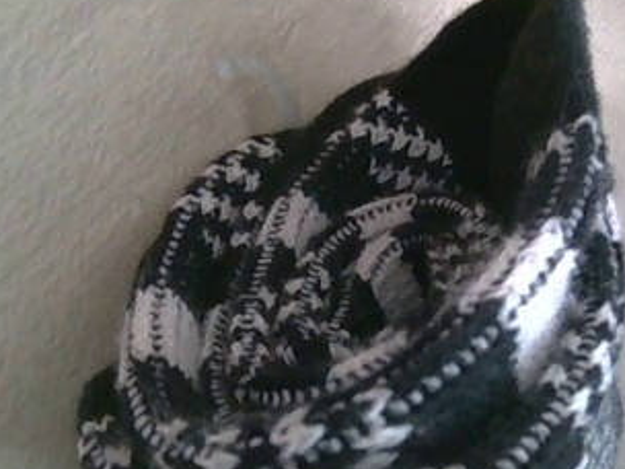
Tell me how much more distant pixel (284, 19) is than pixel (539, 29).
2.7 centimetres

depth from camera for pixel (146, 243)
9.9 centimetres

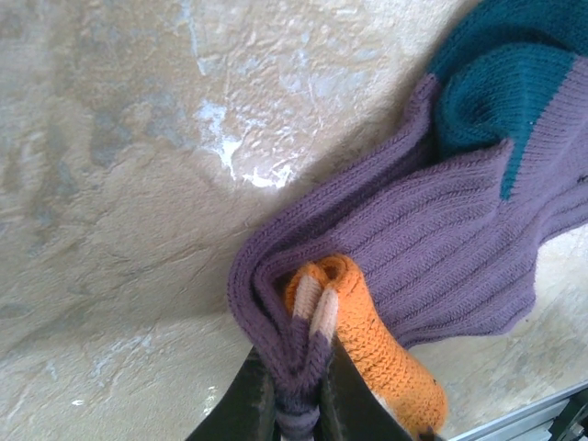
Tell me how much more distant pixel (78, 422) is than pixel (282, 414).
3.0 centimetres

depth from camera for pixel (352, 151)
9.6 centimetres

